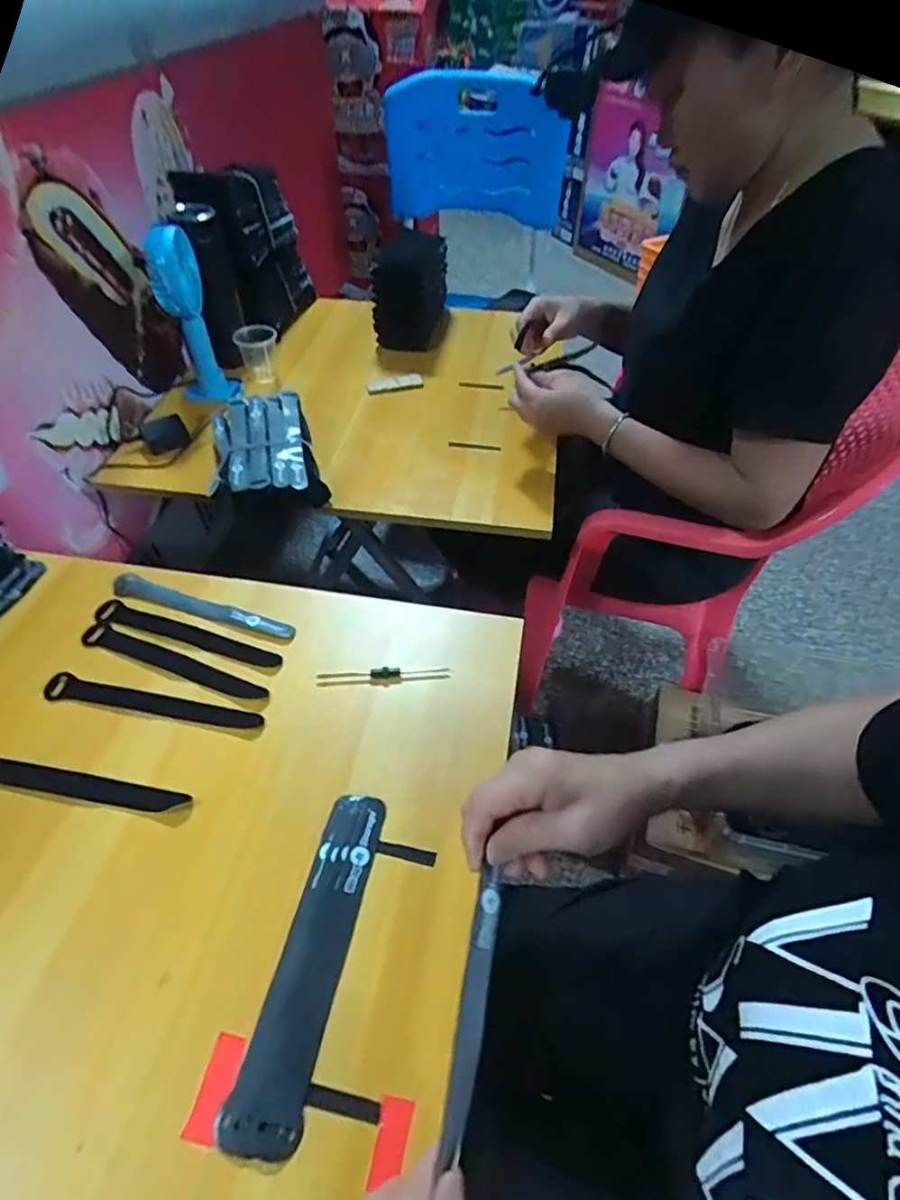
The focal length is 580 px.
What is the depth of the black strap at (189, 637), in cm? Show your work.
Edge pixels: (97, 608), (282, 661)
Actual size: about 17.9 cm
Size in the image = sqrt((282 - 97)^2 + (661 - 608)^2) = 192 px
Distance from the camera = focal length * actual size / size in the image = 580 * 17.9 / 192 = 54.1 cm
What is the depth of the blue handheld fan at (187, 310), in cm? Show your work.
Edge pixels: (156, 225), (220, 403)
Actual size: about 26.2 cm
Size in the image = sqrt((220 - 156)^2 + (403 - 225)^2) = 189 px
Distance from the camera = focal length * actual size / size in the image = 580 * 26.2 / 189 = 80.4 cm
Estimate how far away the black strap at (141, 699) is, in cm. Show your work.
Edge pixels: (46, 685), (265, 720)
Actual size: about 18.7 cm
Size in the image = sqrt((265 - 46)^2 + (720 - 685)^2) = 222 px
Distance from the camera = focal length * actual size / size in the image = 580 * 18.7 / 222 = 48.9 cm
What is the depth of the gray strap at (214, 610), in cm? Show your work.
Edge pixels: (114, 582), (295, 631)
Actual size: about 18.2 cm
Size in the image = sqrt((295 - 114)^2 + (631 - 582)^2) = 188 px
Distance from the camera = focal length * actual size / size in the image = 580 * 18.2 / 188 = 56.1 cm
